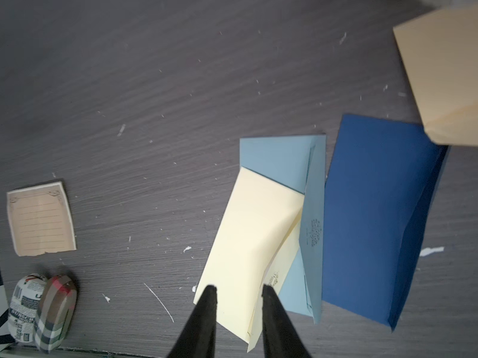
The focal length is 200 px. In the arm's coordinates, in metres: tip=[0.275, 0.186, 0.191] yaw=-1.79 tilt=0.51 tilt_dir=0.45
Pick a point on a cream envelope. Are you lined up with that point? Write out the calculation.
Cream envelope: pixel (252, 254)
Where the gripper would land: (288, 213)
Error right in the image ~ -0.048 m
Error up in the image ~ -0.058 m
Image right, in the arm's axes = (cos(yaw), sin(yaw)) = (cos(-1.79), sin(-1.79)) = (-0.217, -0.976)
Image up, in the arm's axes = (-sin(yaw), cos(yaw)) = (0.976, -0.217)
Move = error right * image right + error up * image up = -0.048 * (-0.217, -0.976) + (-0.058) * (0.976, -0.217) = (-0.046, 0.059) m
Target = tip + move = (0.275, 0.186) + (-0.046, 0.059) = (0.229, 0.245) m
Length of the move = sqrt((-0.046)**2 + 0.059**2) = 0.075 m
Lined up (within 0.02 m)? 0.075 >= 0.02, so no
